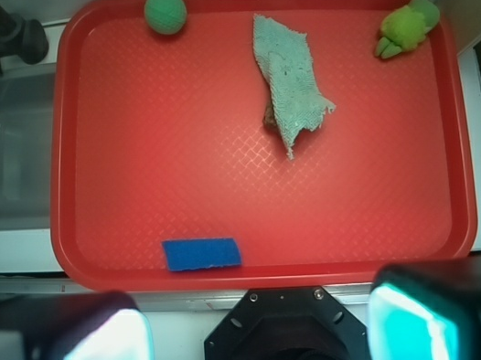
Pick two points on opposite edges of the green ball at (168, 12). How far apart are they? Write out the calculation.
Real size ≈ 4.1 cm
Opposite edges: (144, 12), (187, 12)
Apparent size = 187 − 144 = 43 px
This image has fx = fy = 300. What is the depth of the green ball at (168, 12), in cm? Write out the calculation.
Distance = focal length × real size / apparent size = 300 × 4.1 / 43 = 28.6 cm
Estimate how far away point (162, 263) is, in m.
0.283
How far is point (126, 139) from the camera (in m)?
0.293
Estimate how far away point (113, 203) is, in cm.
28.7
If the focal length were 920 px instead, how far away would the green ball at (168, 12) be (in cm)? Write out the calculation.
Distance = focal length × real size / apparent size = 920 × 4.1 / 43 = 87.7 cm
